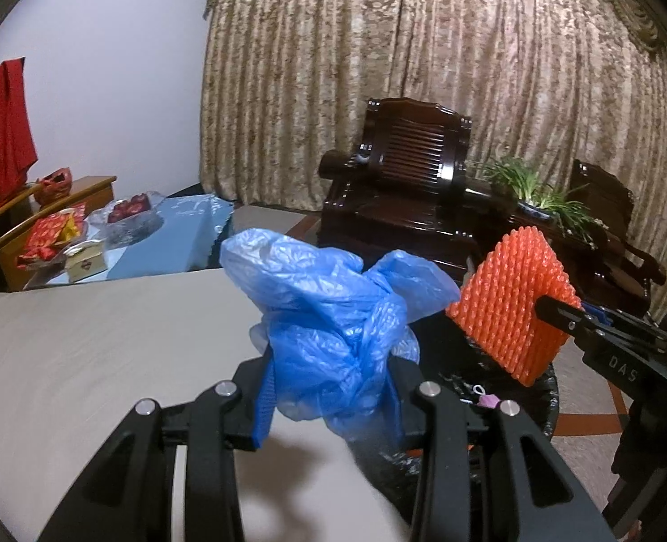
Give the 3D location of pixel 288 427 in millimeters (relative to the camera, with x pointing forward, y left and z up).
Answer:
(291, 54, -189)

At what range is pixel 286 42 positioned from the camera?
1.614 m

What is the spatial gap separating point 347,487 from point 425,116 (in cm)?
191.4

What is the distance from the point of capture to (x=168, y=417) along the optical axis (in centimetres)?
6.3

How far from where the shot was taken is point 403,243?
130.2cm

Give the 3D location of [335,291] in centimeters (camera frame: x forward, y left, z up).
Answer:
(10.1, -0.1, -0.7)

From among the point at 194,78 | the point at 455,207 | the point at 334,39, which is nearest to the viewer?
the point at 455,207

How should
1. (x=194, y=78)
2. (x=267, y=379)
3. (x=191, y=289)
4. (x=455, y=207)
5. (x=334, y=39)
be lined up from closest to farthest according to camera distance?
(x=267, y=379) → (x=191, y=289) → (x=455, y=207) → (x=334, y=39) → (x=194, y=78)

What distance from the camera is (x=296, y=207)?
231.6cm

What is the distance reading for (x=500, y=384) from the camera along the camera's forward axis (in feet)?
1.284

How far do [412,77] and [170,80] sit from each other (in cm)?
190.8

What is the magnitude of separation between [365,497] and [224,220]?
3.254 feet

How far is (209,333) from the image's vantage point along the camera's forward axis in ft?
1.330

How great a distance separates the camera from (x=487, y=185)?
1119 mm

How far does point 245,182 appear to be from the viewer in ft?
7.503

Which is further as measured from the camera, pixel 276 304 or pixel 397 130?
pixel 397 130

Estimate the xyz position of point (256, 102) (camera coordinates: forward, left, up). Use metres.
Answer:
(1.922, 0.638, 1.405)

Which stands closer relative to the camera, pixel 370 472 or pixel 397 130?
pixel 370 472

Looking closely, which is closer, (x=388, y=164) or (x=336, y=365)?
(x=336, y=365)

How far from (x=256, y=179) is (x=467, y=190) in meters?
1.799

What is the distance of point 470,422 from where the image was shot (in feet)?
0.213

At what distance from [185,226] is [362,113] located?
1565 mm

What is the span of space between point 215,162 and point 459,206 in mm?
2167
